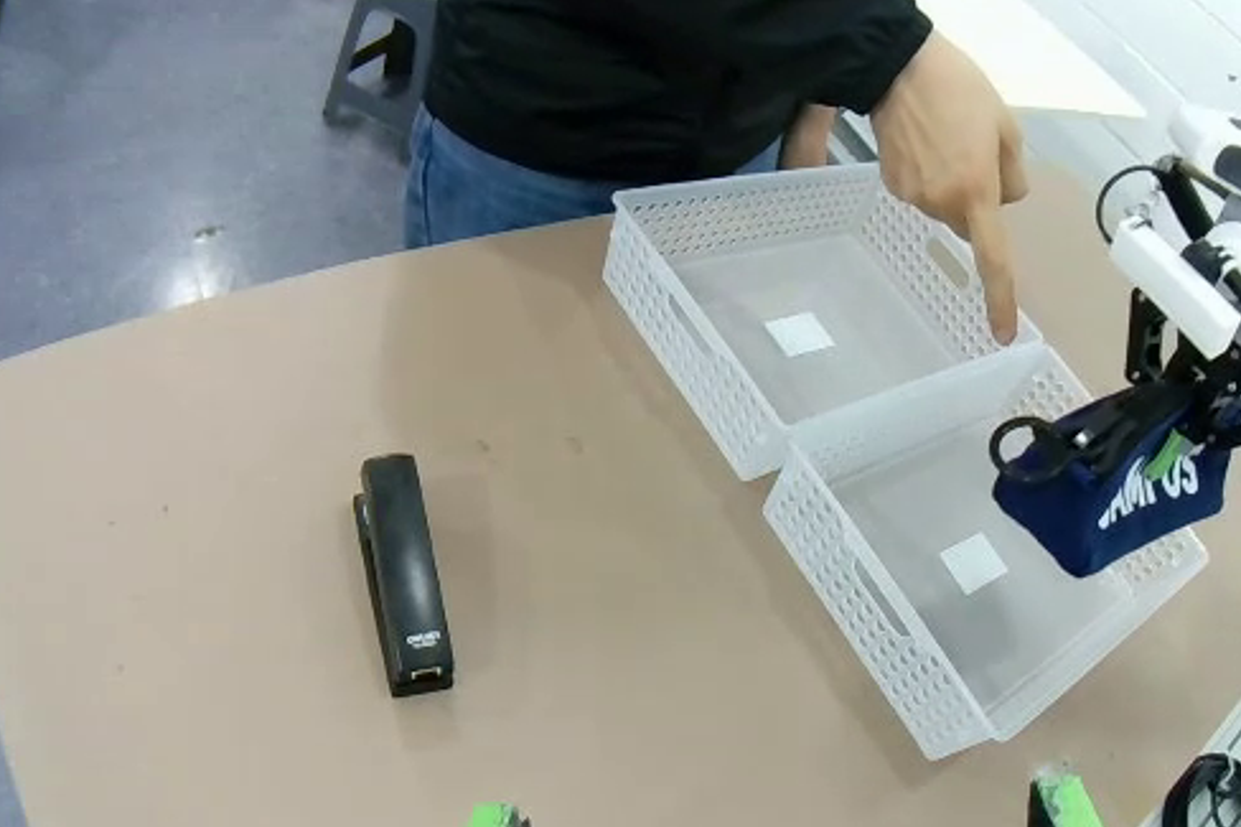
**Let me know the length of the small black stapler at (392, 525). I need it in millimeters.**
I'd put the small black stapler at (392, 525) at 118 mm.

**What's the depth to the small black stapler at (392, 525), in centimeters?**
It's roughly 42.6 cm from the lens.

